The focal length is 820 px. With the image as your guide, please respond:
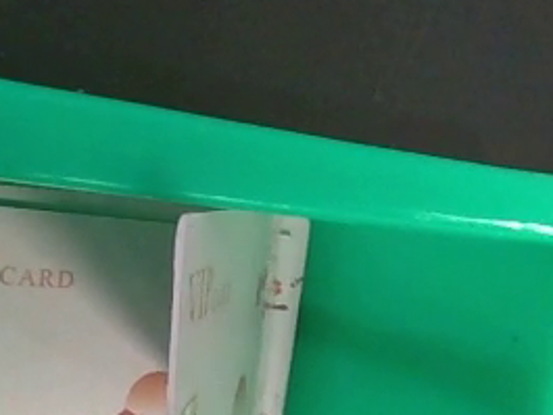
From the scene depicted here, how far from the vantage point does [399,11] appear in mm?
210

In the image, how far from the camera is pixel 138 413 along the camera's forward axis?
0.16 metres

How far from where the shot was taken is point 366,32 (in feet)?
0.67

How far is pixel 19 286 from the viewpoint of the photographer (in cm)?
14.2

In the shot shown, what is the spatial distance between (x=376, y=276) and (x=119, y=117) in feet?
0.29

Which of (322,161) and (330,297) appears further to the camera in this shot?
(330,297)

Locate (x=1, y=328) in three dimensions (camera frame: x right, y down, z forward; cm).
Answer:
(-4.9, 2.1, 14.1)

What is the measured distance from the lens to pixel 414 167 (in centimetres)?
11.3

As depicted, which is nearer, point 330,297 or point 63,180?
point 63,180

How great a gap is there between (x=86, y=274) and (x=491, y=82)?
0.417 ft

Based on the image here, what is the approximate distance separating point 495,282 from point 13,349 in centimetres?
8.5

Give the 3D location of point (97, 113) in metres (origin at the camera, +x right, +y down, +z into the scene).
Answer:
(-0.019, -0.010, 0.089)

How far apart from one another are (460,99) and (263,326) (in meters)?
0.09

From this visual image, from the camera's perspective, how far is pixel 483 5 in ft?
0.73

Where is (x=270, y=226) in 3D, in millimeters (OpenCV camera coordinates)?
(-2, 4, 167)

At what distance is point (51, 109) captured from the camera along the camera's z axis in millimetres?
86

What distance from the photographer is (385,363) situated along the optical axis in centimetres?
16.3

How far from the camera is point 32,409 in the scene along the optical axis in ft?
0.47
